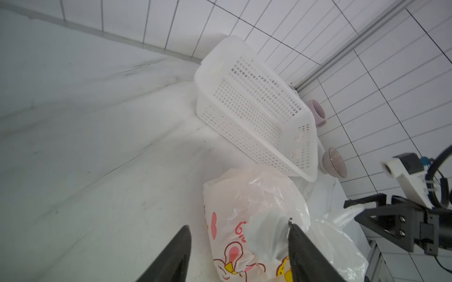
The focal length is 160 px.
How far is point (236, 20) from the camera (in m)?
0.429
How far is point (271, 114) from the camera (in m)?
0.555
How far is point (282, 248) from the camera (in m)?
0.107
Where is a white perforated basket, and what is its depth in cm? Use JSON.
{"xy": [248, 104], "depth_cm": 52.6}
